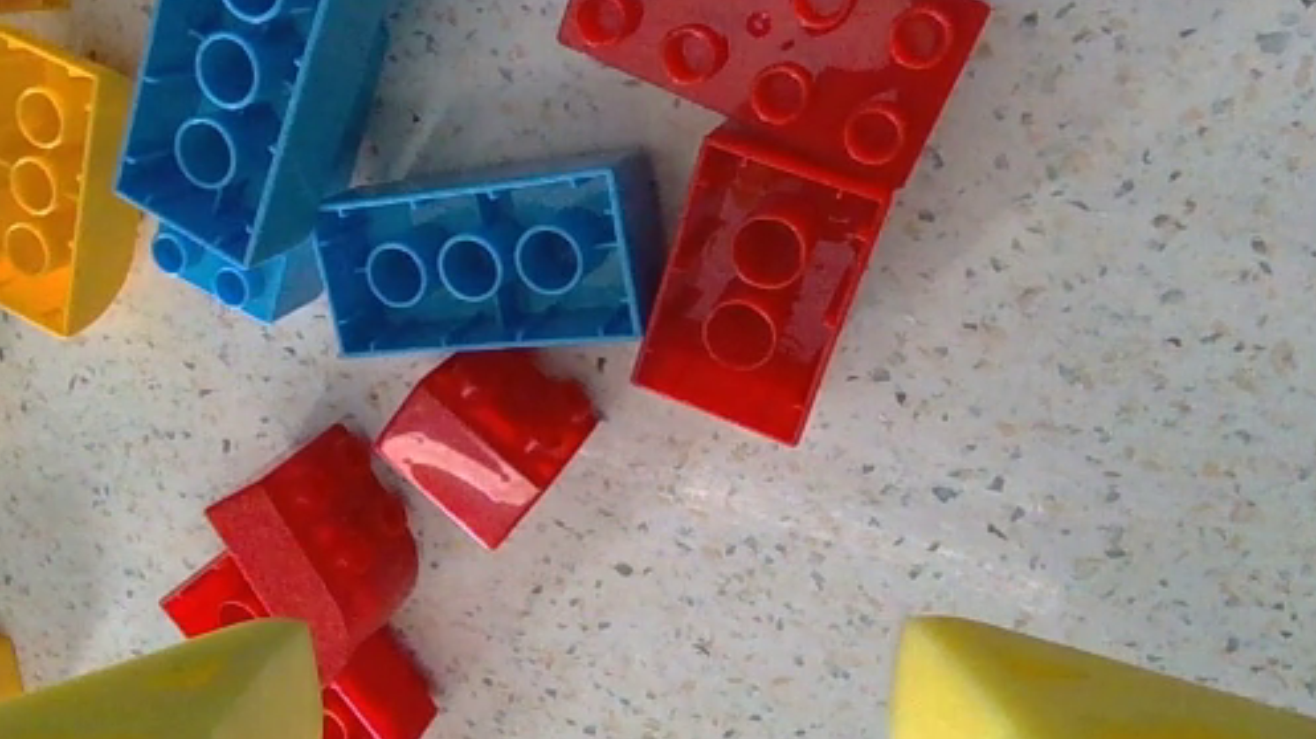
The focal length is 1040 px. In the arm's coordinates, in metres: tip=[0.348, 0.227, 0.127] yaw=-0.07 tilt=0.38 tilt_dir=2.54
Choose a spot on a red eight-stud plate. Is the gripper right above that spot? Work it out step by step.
Red eight-stud plate: pixel (774, 22)
Going straight down, the gripper lands at: (775, 346)
Error right in the image ≈ -0.003 m
Error up in the image ≈ 0.054 m
Image right, in the arm's axes = (cos(yaw), sin(yaw)) = (cos(-0.07), sin(-0.07)) = (0.998, -0.070)
Image up, in the arm's axes = (-sin(yaw), cos(yaw)) = (0.070, 0.998)
Move = error right × image right + error up × image up = -0.003 × (0.998, -0.070) + 0.054 × (0.070, 0.998) = (0.001, 0.054) m
Target = tip + move = (0.348, 0.227) + (0.001, 0.054) = (0.349, 0.281) m
Length of the move = √(0.001² + 0.054²) = 0.054 m
Lined up (within 0.02 m)? 0.054 ≥ 0.02, so no
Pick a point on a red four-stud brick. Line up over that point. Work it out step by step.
Red four-stud brick: pixel (755, 287)
Going straight down, the gripper lands at: (775, 346)
Error right in the image ≈ -0.004 m
Error up in the image ≈ 0.010 m
Image right, in the arm's axes = (cos(yaw), sin(yaw)) = (cos(-0.07), sin(-0.07)) = (0.998, -0.070)
Image up, in the arm's axes = (-sin(yaw), cos(yaw)) = (0.070, 0.998)
Move = error right × image right + error up × image up = -0.004 × (0.998, -0.070) + 0.010 × (0.070, 0.998) = (-0.003, 0.010) m
Target = tip + move = (0.348, 0.227) + (-0.003, 0.010) = (0.345, 0.237) m
Length of the move = √((-0.003)² + 0.010²) = 0.010 m
Already lined up (within 0.02 m)? 0.010 < 0.02, so yes
